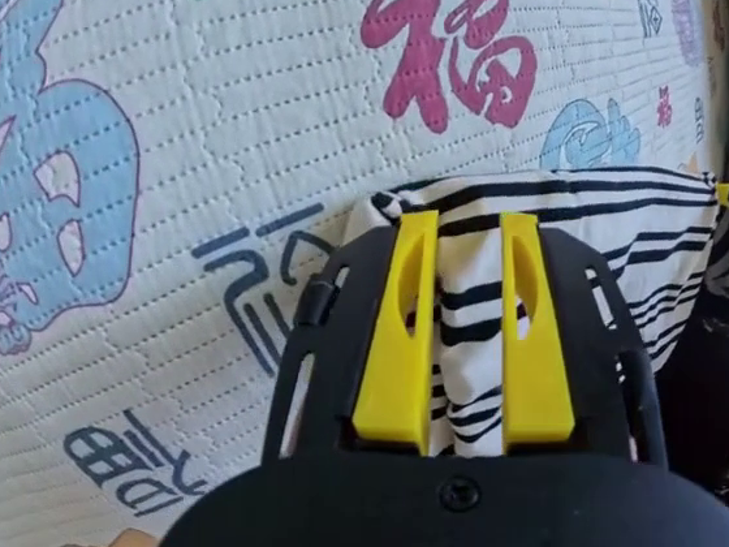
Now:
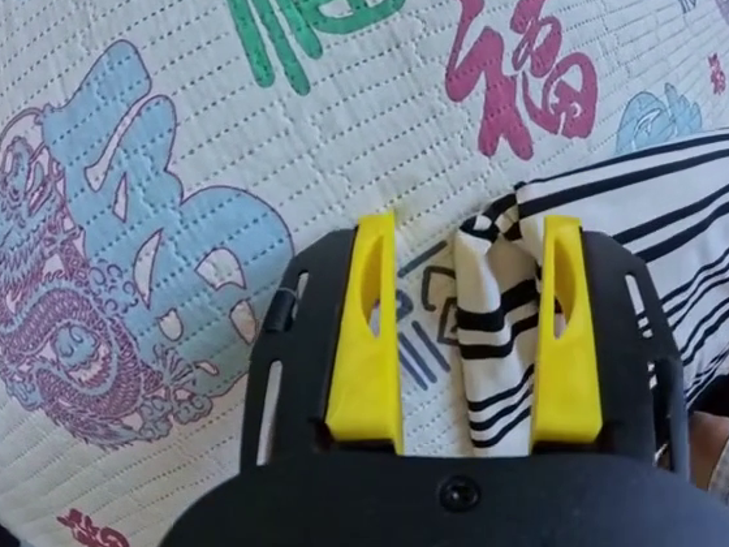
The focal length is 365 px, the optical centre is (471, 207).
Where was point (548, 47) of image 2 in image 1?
[490, 21]
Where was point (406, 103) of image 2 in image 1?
[311, 35]
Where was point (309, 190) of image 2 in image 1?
[172, 106]
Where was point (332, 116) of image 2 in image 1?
[222, 29]
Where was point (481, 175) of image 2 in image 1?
[379, 137]
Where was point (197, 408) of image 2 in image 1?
[16, 339]
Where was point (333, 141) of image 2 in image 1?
[216, 56]
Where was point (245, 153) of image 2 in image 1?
[117, 48]
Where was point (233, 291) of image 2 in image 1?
[66, 206]
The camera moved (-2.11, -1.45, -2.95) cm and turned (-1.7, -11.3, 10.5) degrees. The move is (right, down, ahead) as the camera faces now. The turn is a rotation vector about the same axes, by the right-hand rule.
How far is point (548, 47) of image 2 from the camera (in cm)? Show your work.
Same point in image 1: (490, 21)
Lens distortion: too large to triangulate
Estimated depth ≈ 21.3 cm
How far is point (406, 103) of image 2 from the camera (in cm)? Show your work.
Same point in image 1: (311, 35)
Lens distortion: too large to triangulate
Estimated depth ≈ 17.4 cm
